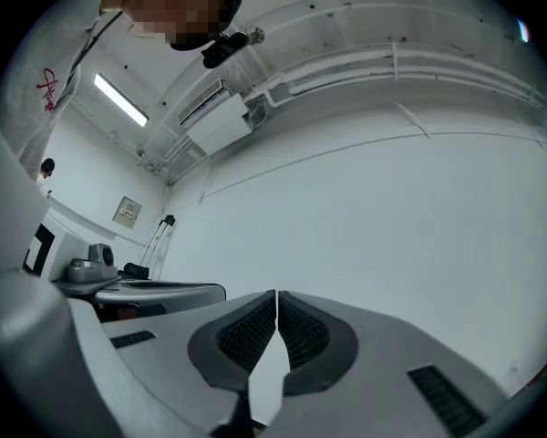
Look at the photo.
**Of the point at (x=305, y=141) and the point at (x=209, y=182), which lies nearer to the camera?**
the point at (x=305, y=141)

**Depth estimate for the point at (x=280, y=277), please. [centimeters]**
It's roughly 74.3 cm from the lens.

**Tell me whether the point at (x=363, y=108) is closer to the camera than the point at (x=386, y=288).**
nope

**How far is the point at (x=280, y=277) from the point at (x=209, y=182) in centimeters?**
Around 167.8 cm, point to point.

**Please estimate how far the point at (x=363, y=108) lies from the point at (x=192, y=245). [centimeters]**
About 232.3 cm.

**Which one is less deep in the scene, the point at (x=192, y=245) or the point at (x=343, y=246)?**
Closer: the point at (x=343, y=246)

